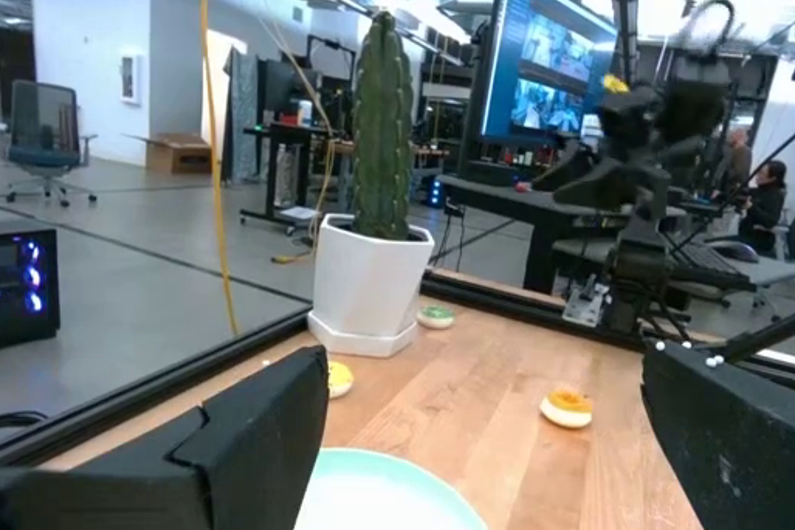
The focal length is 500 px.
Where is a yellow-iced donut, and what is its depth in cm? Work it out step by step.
Position in the image: (566, 406)
Edges: (543, 401), (590, 416)
Span in the image = √((590 - 543)² + (416 - 401)²) = 49 px
Physical span ≈ 4.7 cm
Distance = focal length × physical span / span in the image = 500 × 4.7 / 49 = 48.0 cm
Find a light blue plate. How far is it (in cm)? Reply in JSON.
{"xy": [377, 499], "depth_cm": 34.6}
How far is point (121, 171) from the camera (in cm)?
557.7
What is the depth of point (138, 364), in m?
2.009
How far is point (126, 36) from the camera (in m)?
5.313
